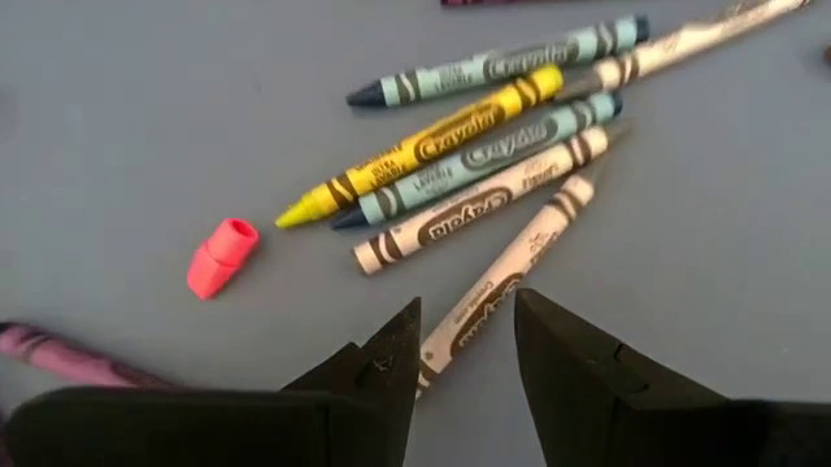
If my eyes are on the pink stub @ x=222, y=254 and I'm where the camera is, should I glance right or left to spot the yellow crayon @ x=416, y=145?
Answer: right
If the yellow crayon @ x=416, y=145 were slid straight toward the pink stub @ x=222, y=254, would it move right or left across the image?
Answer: left
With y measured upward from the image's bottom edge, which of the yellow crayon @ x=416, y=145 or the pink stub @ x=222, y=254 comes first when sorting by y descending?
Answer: the yellow crayon
